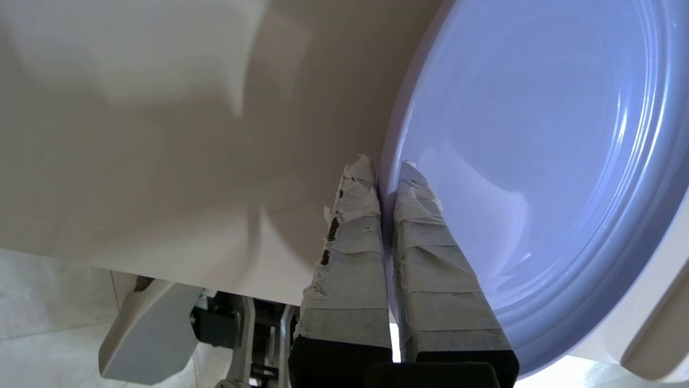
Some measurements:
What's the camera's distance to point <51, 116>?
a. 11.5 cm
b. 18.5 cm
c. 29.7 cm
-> a. 11.5 cm
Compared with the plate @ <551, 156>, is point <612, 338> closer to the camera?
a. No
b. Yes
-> a. No
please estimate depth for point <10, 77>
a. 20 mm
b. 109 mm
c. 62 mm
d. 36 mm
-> b. 109 mm
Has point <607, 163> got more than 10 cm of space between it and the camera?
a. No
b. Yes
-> b. Yes
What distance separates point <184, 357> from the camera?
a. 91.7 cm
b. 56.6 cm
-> a. 91.7 cm
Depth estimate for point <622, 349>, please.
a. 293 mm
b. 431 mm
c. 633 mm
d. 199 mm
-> a. 293 mm
